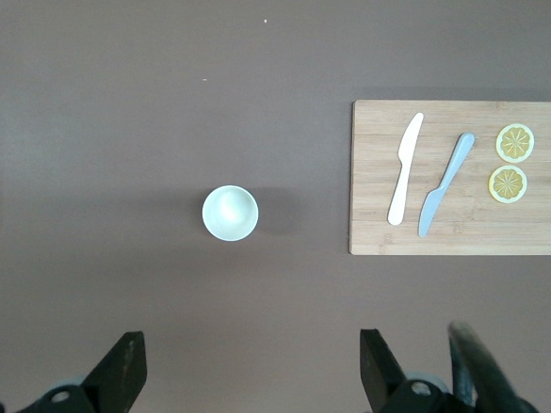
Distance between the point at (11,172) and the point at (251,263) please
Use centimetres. ~40.4 cm
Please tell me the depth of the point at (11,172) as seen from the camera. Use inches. ~22.4 in
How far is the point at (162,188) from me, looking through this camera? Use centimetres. ~57.2 cm
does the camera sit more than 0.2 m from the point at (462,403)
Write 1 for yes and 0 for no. 0
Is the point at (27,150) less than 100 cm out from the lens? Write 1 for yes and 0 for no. 1
